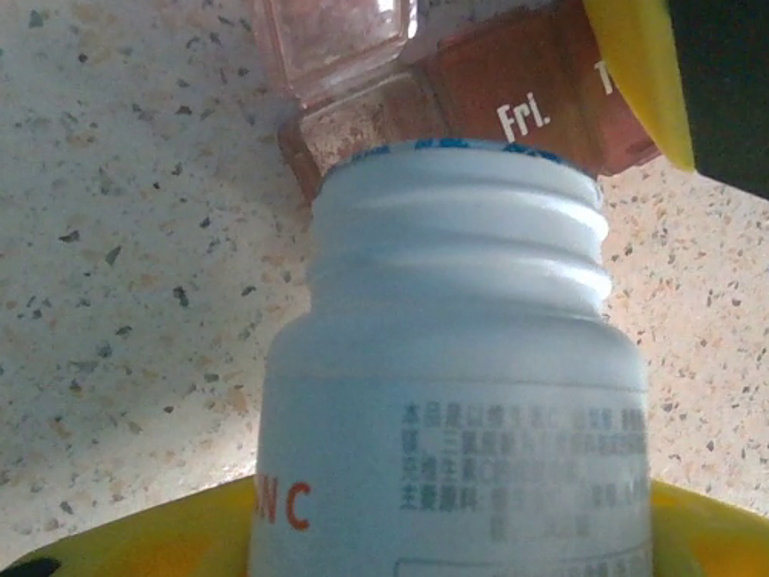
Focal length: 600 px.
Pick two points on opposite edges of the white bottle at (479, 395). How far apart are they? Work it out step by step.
Physical size ≈ 4.3 cm
Opposite edges: (263, 395), (645, 395)
Size in the image = 645 − 263 = 382 px
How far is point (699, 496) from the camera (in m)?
0.080
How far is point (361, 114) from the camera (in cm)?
10.8
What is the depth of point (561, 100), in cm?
12.0
